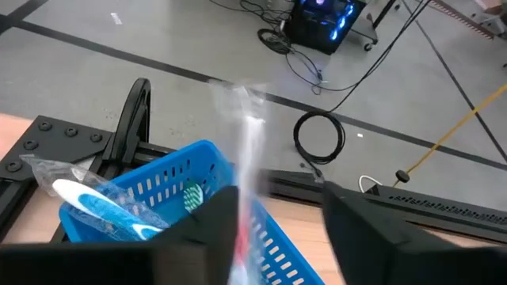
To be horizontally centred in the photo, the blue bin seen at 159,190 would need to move right.
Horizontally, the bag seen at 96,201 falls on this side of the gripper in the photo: left
